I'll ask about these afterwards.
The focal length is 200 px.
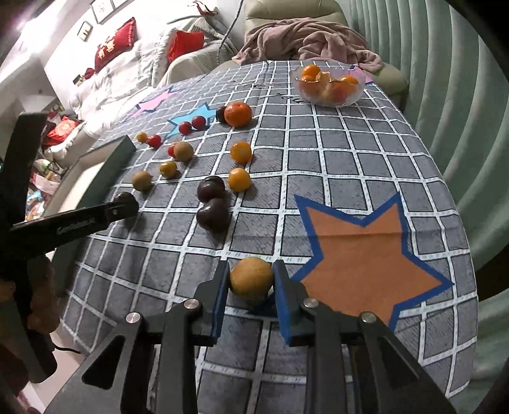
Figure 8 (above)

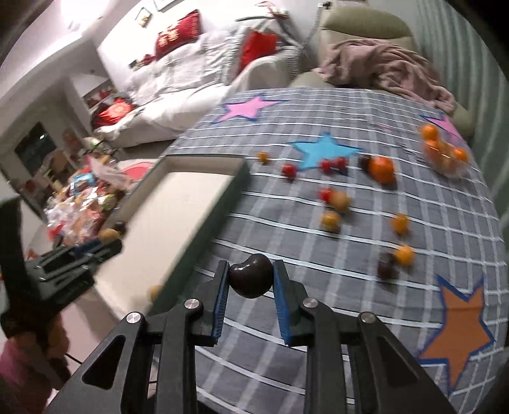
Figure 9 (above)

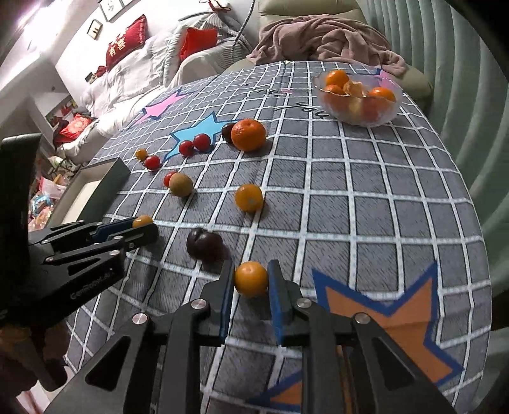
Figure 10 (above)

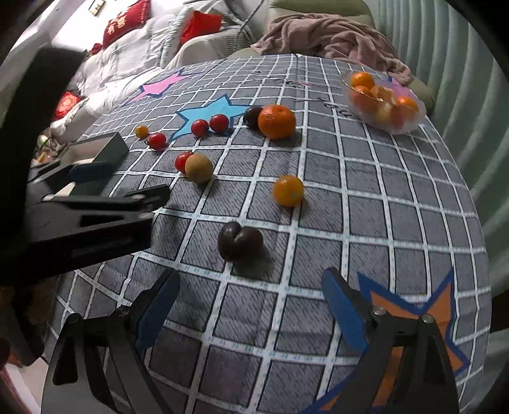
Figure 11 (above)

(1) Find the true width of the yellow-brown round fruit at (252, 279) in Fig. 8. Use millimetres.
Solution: ~25 mm
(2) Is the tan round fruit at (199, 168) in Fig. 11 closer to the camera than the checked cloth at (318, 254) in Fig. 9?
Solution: Yes
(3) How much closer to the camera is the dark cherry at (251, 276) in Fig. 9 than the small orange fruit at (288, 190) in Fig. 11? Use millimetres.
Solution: 27 mm
